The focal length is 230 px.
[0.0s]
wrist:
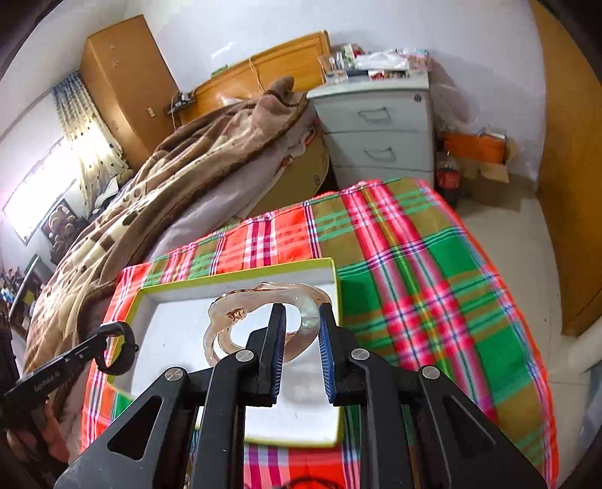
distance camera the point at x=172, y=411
4.7 cm
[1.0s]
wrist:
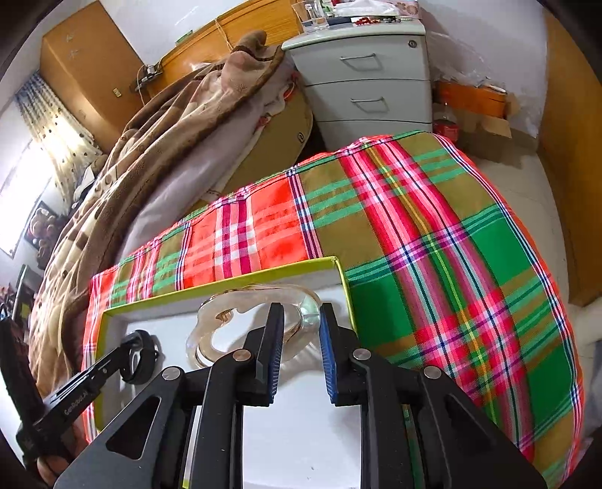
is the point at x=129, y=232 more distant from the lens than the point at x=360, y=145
yes
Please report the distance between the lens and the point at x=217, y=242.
21.0 cm
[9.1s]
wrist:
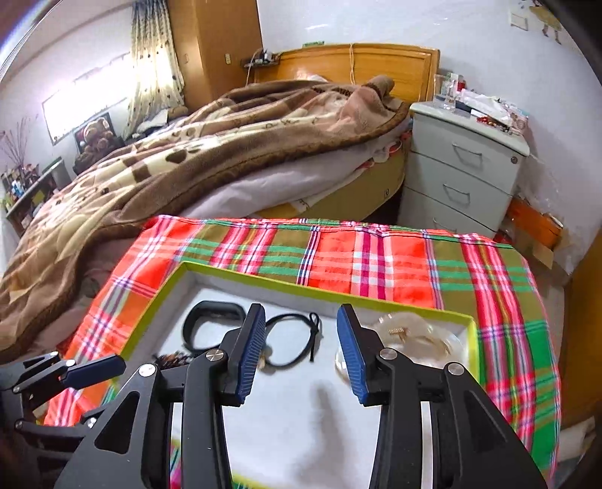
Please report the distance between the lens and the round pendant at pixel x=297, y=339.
18.4 cm
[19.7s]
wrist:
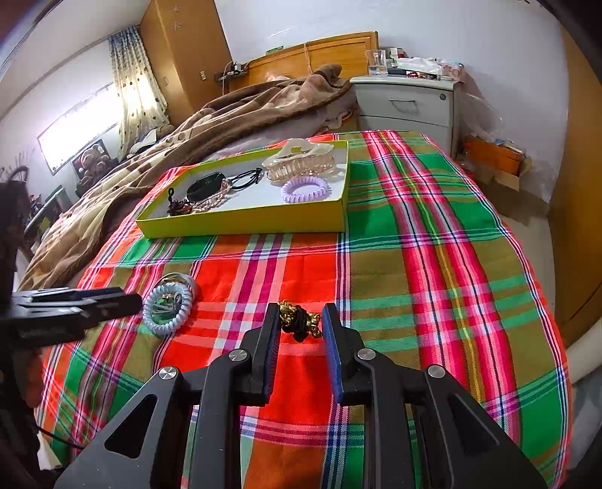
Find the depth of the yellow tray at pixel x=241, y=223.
21.9 cm
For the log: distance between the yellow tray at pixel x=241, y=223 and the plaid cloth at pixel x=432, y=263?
17.4 cm
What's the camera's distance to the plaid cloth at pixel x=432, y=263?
15.7 cm
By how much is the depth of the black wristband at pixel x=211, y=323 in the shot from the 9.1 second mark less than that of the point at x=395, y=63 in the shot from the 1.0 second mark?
21.3 cm
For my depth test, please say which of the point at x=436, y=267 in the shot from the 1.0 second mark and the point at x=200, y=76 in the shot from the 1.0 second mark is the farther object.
the point at x=200, y=76 in the shot from the 1.0 second mark
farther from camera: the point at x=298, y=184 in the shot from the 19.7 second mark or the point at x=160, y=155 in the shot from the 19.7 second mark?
the point at x=160, y=155 in the shot from the 19.7 second mark
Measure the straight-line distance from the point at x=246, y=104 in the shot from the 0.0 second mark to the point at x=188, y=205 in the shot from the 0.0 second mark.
68.0 cm
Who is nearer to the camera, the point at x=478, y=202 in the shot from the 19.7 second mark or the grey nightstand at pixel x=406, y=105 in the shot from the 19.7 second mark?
the point at x=478, y=202 in the shot from the 19.7 second mark
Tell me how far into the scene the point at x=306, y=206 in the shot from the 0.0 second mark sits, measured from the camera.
31.3 cm
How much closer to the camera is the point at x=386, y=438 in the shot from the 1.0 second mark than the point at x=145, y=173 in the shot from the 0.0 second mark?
98.3 cm
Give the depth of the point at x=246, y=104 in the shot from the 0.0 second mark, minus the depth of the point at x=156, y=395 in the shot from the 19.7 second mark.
83.8 cm
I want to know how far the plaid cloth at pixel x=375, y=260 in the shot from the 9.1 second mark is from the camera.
23.1 cm
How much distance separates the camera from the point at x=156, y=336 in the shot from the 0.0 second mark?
24.7 cm
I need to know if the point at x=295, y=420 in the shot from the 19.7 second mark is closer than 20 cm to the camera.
yes
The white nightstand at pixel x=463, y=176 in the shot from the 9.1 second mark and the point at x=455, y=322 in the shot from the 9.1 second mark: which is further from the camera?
the white nightstand at pixel x=463, y=176 in the shot from the 9.1 second mark
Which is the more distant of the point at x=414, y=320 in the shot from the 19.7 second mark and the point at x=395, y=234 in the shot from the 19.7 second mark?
the point at x=395, y=234 in the shot from the 19.7 second mark
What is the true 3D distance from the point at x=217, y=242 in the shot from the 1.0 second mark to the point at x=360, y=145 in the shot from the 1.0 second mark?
17.1 cm
